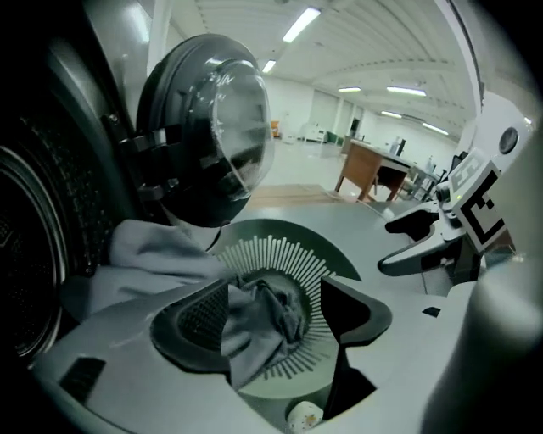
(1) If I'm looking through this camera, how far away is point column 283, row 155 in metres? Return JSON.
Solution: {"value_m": 2.946}
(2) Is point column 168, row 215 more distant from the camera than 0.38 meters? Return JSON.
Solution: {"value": false}
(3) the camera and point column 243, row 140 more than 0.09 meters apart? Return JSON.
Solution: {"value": true}
